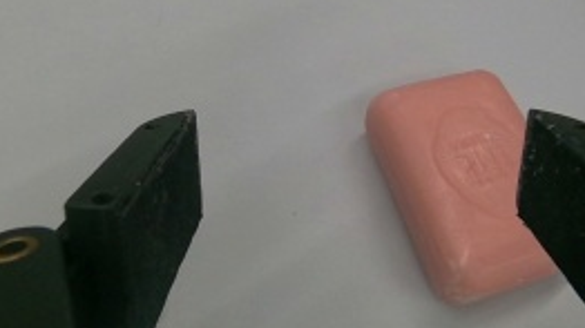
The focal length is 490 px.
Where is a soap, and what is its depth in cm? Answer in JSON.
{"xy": [461, 181], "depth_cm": 15.5}
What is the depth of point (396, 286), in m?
0.16
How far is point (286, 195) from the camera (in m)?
0.18
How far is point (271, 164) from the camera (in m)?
0.19
